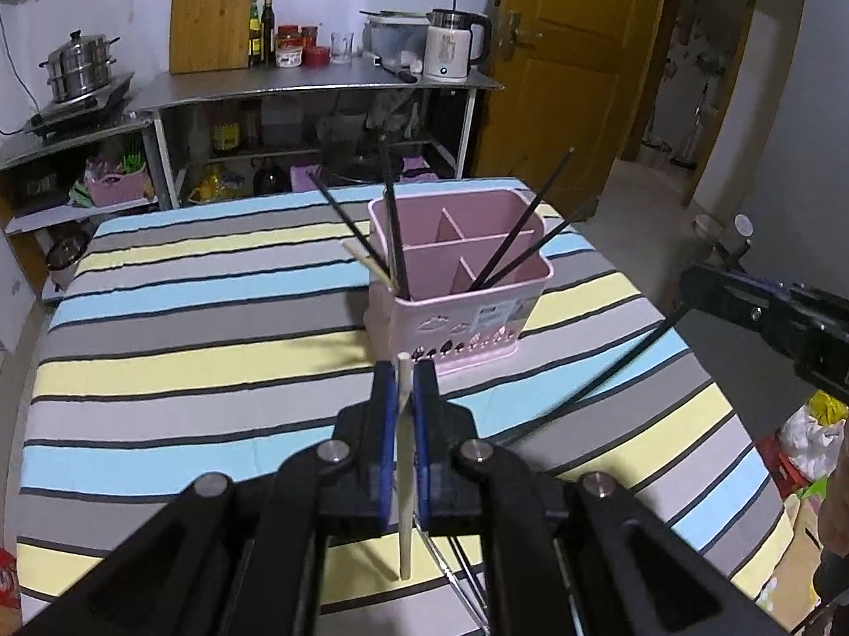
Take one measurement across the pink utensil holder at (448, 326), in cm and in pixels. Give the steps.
Physical size ≈ 17.3 cm
Opposite edges: (440, 372), (481, 191)
Size in pixels = √((481 − 440)² + (372 − 191)²) = 186 px
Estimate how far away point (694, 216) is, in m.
2.235
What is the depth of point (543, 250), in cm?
51.8
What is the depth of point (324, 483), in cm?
7.2
